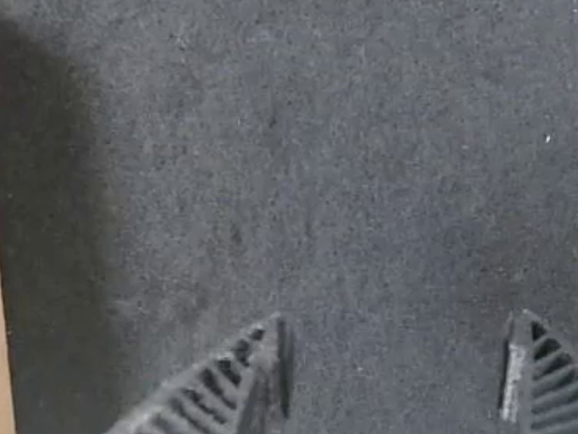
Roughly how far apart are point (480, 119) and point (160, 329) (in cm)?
10.3

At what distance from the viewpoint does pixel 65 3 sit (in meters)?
0.215

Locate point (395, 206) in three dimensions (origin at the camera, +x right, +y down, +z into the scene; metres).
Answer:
(0.029, -0.003, 0.189)

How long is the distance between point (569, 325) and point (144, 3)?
0.147m

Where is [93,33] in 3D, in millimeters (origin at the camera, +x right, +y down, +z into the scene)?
(-56, -52, 211)

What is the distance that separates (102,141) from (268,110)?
0.047 metres

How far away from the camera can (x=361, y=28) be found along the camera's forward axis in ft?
0.654

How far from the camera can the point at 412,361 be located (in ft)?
0.593

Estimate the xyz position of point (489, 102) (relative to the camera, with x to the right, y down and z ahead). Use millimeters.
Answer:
(54, -31, 190)

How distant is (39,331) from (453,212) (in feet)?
0.380

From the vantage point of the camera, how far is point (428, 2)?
0.649 feet

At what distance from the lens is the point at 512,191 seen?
185mm

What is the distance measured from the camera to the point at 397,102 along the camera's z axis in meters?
0.194

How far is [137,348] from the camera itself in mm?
193

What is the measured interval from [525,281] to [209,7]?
0.382 feet

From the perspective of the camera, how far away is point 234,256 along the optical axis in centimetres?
19.3

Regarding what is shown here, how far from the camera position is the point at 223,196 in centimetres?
19.7

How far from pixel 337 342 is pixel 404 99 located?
0.224 ft
